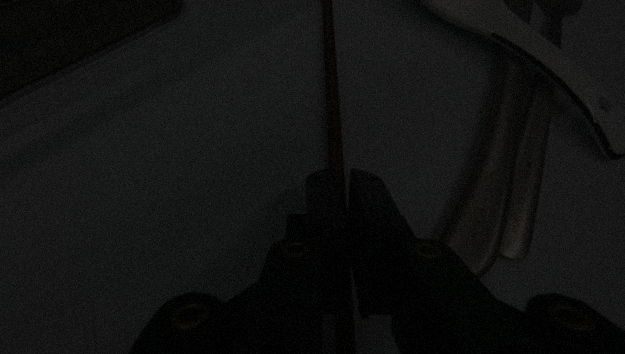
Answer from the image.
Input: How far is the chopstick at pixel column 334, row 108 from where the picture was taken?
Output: About 13.2 cm.
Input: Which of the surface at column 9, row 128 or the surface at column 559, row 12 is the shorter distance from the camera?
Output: Looks like the surface at column 9, row 128.
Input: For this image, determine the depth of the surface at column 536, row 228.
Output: Depth: 11.6 cm.
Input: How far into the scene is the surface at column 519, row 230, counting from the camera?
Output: About 11.2 cm.
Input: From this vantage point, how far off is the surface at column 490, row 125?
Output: The depth is 12.7 cm.
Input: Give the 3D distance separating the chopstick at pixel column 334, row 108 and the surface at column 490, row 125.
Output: About 6.1 cm, straight-line.
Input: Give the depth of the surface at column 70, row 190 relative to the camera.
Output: It's roughly 11.5 cm from the lens.
